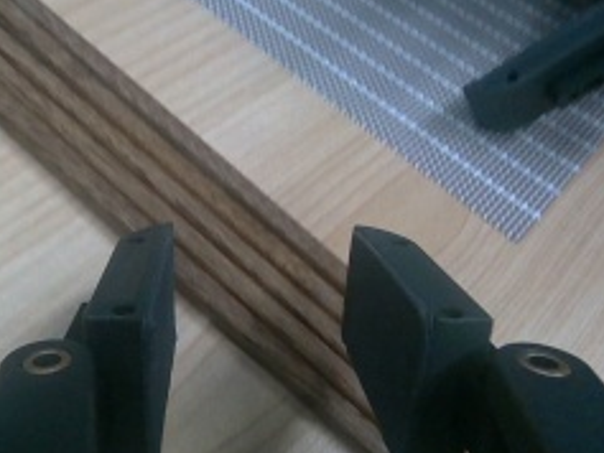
Input: Judging by depth only, is the spot at (470, 49) nearer to the viewer than the spot at (587, 253)? Return a boolean.
Output: False
Input: Which sits closer to the camera, the spot at (26, 265) or the spot at (192, 146), in this frame?
Output: spot at (26, 265)
Input: I need to know which of the chopsticks at (182, 192) and the spot at (523, 64) is farther from the camera.
Output: spot at (523, 64)
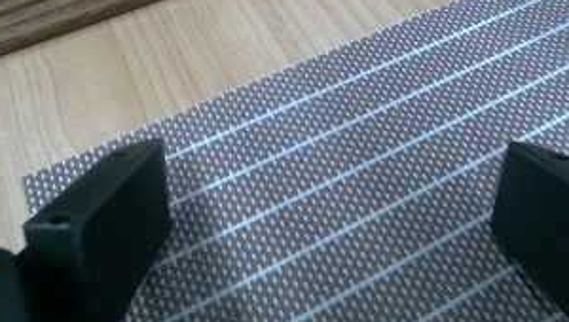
Input: Which sits closer to the camera, the spot at (332, 69) or the spot at (399, 237), in this frame?
Output: spot at (399, 237)
